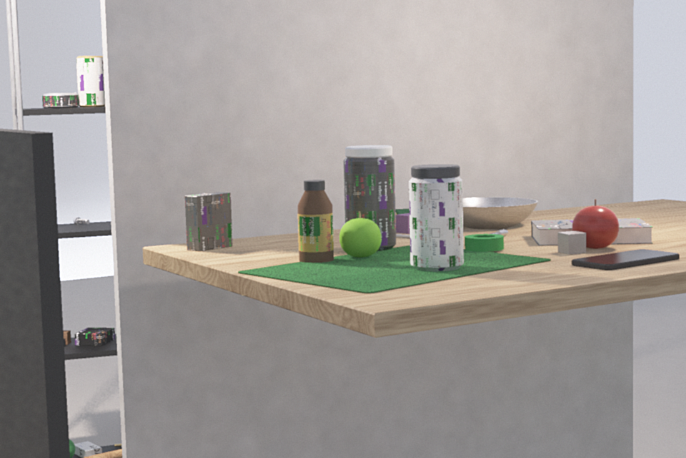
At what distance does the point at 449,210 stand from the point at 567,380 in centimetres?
105.1

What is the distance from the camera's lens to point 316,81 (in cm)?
222.0

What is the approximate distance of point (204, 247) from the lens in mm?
1916

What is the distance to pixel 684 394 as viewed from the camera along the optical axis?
3647 mm

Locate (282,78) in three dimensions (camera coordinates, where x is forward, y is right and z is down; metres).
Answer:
(2.186, -0.106, -0.263)

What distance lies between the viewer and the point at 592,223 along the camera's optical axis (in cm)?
179.5

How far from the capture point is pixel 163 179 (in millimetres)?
2093

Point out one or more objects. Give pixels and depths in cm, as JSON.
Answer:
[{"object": "jar", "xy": [436, 217], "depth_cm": 162.5}]

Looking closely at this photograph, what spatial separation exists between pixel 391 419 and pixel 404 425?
0.03m

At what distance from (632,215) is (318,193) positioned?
742mm

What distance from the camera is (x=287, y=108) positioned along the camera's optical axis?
7.205 feet

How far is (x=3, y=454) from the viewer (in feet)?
4.43

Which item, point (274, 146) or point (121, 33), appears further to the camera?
point (274, 146)

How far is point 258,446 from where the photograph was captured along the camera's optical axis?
7.306ft

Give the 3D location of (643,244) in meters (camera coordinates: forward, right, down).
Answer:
(1.862, 0.448, 0.023)

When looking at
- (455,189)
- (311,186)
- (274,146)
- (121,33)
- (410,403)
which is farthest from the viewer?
(410,403)

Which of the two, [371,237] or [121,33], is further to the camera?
[121,33]

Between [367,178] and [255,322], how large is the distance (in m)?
0.48
